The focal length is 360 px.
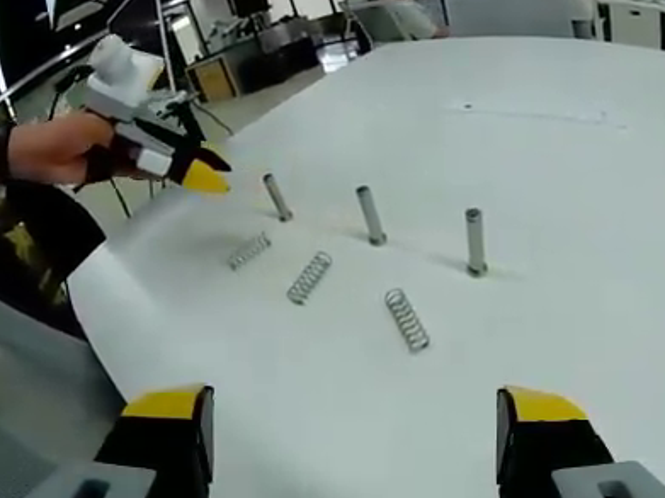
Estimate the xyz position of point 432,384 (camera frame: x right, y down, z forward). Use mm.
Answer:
(64, 88, 214)

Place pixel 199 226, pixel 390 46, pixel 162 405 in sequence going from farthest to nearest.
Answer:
1. pixel 390 46
2. pixel 199 226
3. pixel 162 405

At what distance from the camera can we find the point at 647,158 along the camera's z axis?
0.959 feet

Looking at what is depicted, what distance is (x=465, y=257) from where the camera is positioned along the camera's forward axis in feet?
0.94

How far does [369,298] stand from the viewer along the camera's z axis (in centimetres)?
28.9

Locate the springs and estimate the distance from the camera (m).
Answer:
(405, 318), 0.257 m

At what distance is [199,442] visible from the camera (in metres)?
0.08

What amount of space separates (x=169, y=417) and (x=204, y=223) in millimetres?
426

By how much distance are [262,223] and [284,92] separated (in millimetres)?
4068

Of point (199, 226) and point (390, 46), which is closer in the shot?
point (199, 226)

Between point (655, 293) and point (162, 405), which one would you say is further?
point (655, 293)

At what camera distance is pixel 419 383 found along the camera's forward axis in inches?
8.60

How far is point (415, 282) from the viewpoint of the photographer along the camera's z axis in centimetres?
28.5

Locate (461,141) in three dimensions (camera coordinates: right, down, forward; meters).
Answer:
(0.168, -0.140, 0.433)

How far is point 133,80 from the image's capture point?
0.28 m

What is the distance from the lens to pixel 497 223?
304 mm

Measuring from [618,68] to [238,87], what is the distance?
4829 mm

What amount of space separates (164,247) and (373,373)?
363 mm
